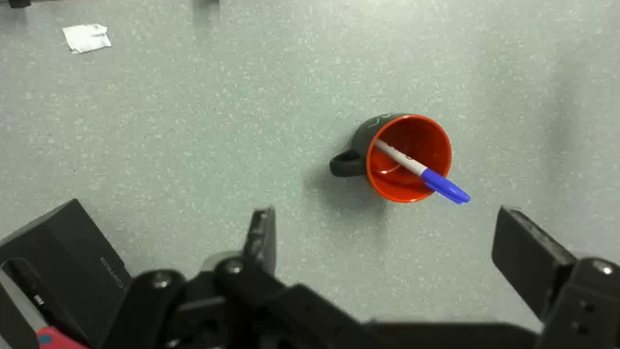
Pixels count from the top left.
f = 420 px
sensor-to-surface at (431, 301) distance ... 0.560 m.
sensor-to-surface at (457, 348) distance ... 0.088 m.
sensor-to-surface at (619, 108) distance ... 0.522 m.
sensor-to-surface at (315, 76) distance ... 0.462 m.
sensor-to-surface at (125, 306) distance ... 0.098 m.
